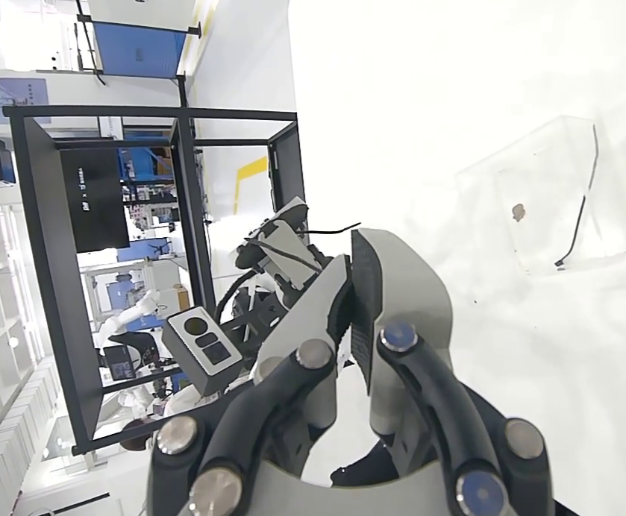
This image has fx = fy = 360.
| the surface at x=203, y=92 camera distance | 3.560 meters |
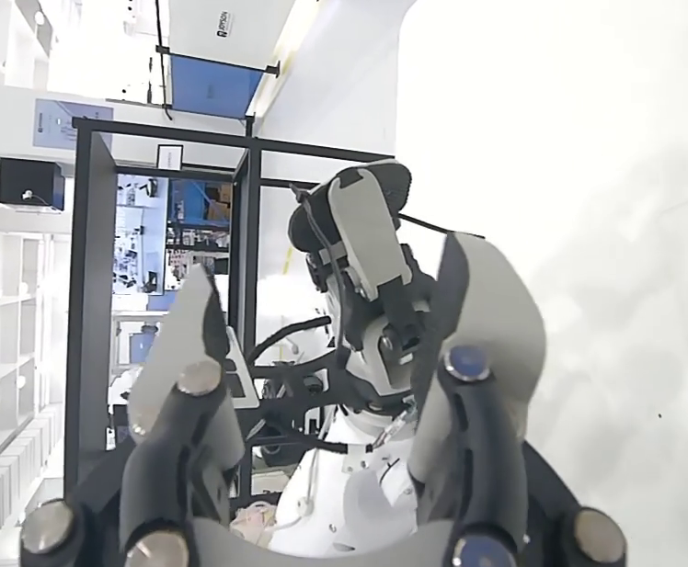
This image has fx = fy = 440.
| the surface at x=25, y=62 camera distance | 3.778 meters |
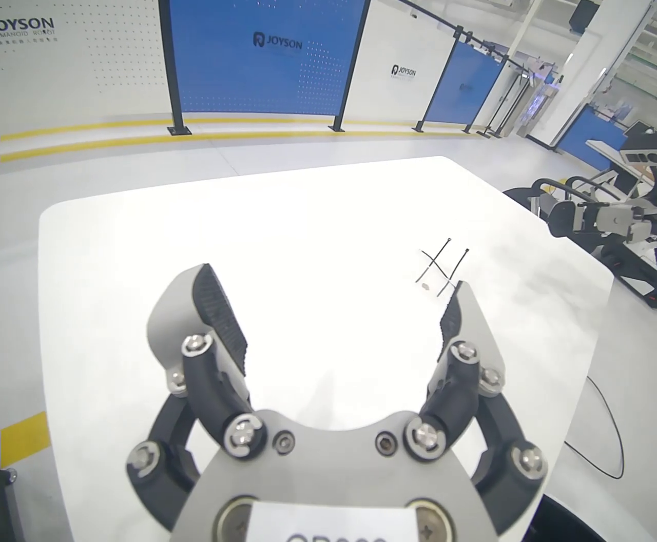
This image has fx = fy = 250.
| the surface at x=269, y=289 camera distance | 0.299 meters |
